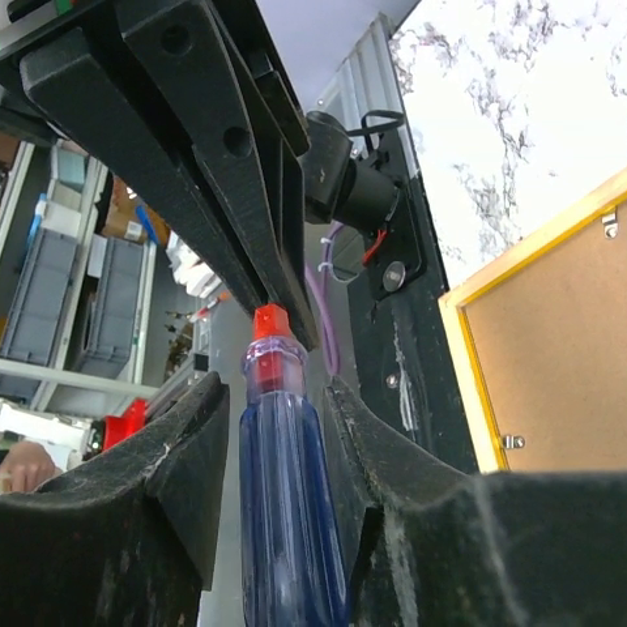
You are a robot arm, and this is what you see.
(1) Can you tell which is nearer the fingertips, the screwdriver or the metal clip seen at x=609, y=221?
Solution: The screwdriver is the nearer one.
